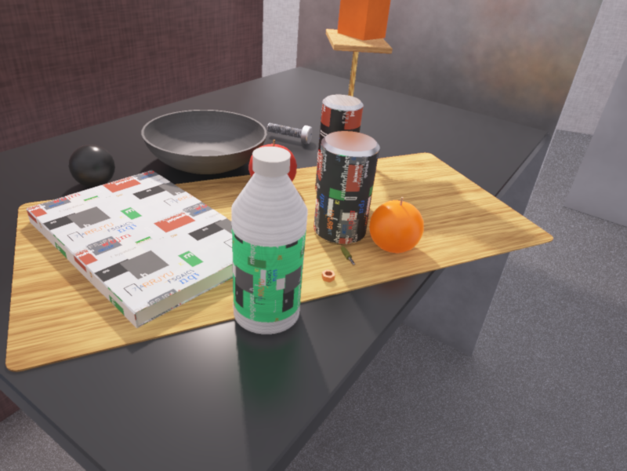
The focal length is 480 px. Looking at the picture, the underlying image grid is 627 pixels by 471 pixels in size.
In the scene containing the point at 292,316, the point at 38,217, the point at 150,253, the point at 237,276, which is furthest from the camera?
the point at 38,217

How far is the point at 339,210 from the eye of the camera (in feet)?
1.810

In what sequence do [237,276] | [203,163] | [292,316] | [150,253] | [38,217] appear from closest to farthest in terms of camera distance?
1. [237,276]
2. [292,316]
3. [150,253]
4. [38,217]
5. [203,163]

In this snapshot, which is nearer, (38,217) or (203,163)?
(38,217)

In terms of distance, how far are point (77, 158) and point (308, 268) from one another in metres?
0.337

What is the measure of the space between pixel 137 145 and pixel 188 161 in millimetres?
182

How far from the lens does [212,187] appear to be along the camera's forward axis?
678 mm

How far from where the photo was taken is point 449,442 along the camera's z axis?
111.8 centimetres

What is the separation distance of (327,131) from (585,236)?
171.9 cm

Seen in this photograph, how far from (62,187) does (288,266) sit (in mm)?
407

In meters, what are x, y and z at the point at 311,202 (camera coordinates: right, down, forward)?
(-0.003, -0.046, 0.665)

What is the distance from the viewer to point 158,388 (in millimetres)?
393

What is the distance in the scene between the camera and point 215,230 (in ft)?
1.817

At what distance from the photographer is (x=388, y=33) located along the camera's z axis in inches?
43.13

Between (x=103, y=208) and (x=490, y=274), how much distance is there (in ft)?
3.103

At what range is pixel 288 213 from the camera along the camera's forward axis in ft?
1.279

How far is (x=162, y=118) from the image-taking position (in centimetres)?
75.1

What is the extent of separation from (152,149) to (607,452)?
1198 mm

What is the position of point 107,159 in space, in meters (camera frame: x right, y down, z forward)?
(-0.272, -0.100, 0.636)

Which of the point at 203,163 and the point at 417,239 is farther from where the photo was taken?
the point at 203,163

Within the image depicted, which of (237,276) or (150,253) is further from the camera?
(150,253)

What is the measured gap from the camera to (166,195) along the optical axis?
2.004 ft

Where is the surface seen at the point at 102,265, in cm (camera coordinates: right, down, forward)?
(-21.3, 3.0, 48.5)
